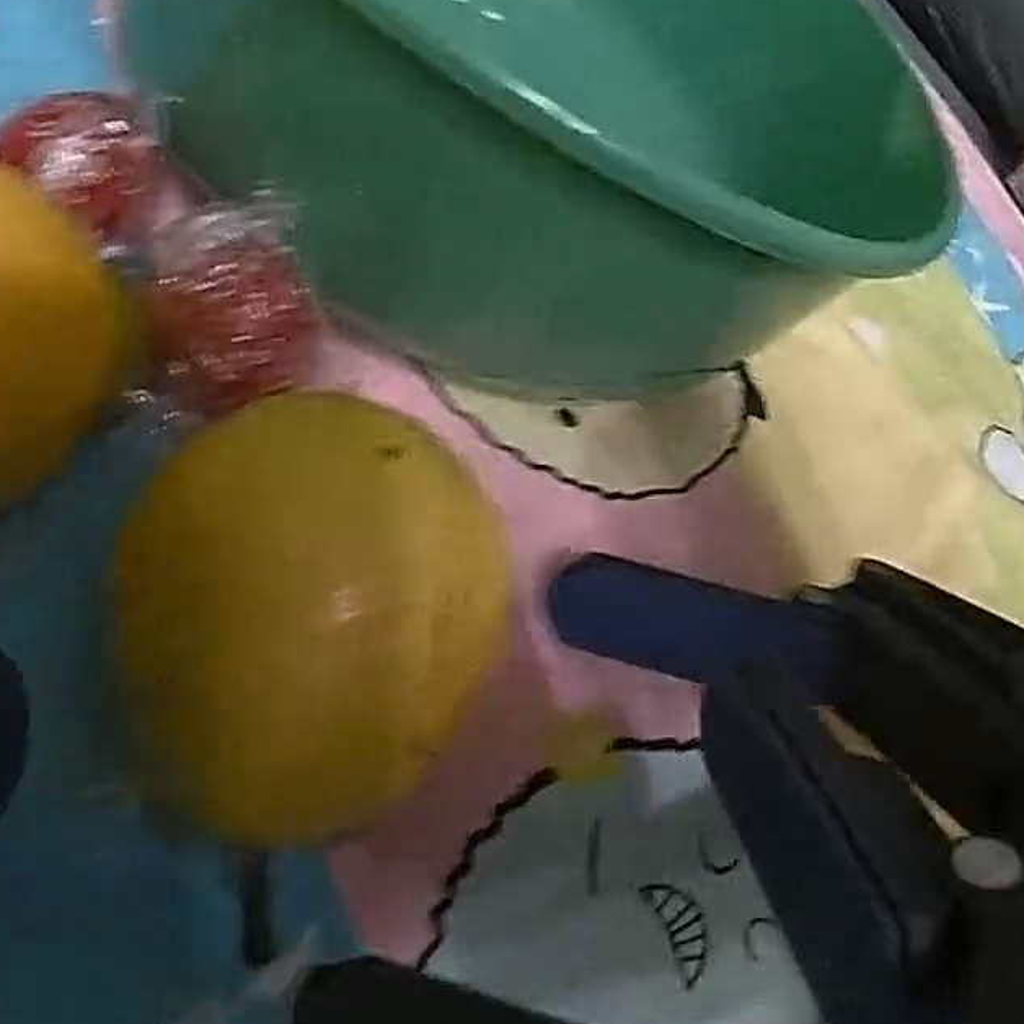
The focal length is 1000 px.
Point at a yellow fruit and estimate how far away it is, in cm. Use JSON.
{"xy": [307, 574], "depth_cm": 11.7}
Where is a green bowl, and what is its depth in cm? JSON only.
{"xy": [569, 118], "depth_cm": 13.1}
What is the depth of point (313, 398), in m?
0.135
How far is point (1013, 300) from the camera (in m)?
0.426
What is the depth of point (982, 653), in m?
0.152
